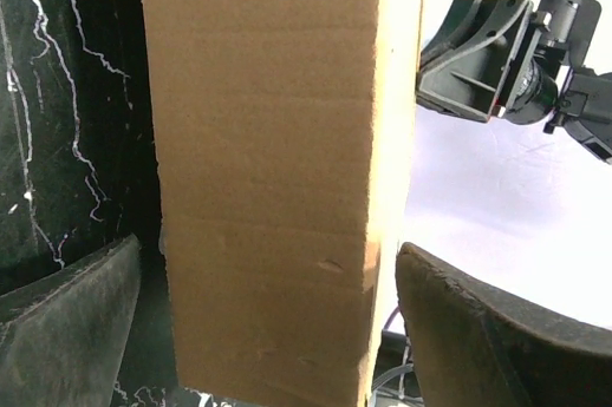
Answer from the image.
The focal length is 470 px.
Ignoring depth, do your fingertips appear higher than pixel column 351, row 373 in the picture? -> yes
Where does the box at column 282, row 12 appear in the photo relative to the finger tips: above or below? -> above
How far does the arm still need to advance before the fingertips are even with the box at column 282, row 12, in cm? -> 1.7 cm
